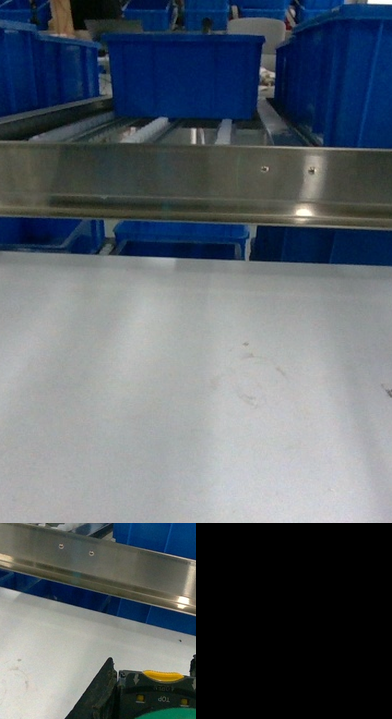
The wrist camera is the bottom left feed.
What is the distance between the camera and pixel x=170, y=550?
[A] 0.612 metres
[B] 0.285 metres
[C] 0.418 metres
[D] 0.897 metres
C
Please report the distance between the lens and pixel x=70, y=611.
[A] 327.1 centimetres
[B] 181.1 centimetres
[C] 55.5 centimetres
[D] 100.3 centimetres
C
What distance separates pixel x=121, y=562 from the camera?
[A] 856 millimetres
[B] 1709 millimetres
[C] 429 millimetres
C
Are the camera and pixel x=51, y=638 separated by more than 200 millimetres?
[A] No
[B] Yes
B
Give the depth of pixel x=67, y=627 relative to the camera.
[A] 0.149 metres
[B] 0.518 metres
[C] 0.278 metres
B
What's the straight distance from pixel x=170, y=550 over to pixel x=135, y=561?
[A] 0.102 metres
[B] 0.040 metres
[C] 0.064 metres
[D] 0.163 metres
C
